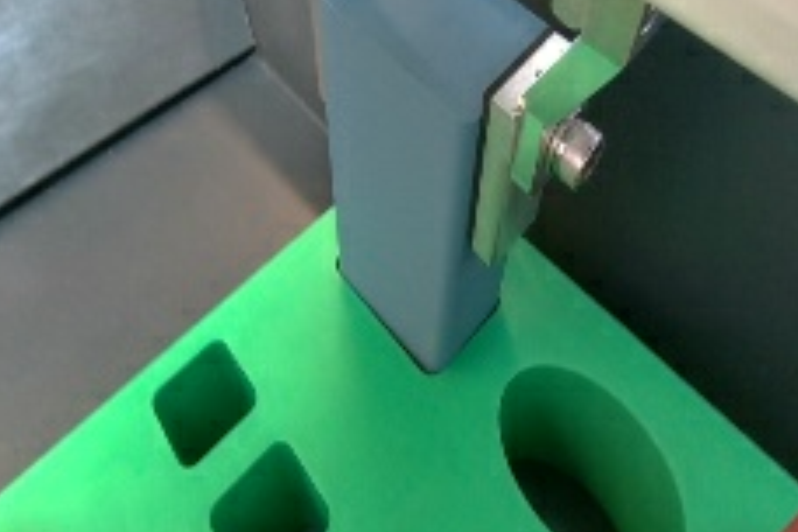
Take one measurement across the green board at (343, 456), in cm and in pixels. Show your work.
Physical size ≈ 21.2 cm
Endpoints: (47, 456), (764, 456)
Size in the image = 764 − 47 = 717 px
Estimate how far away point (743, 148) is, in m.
0.16
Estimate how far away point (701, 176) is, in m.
0.17
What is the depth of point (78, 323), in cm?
25.6
